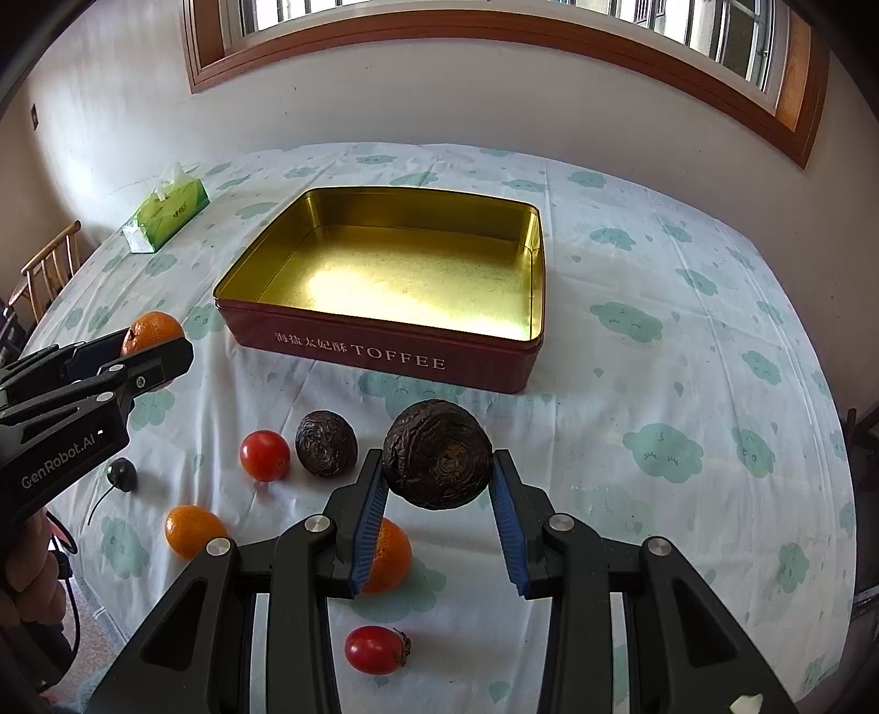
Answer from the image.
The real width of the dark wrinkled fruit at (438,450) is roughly 37 mm.
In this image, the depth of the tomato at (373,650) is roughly 114 mm.
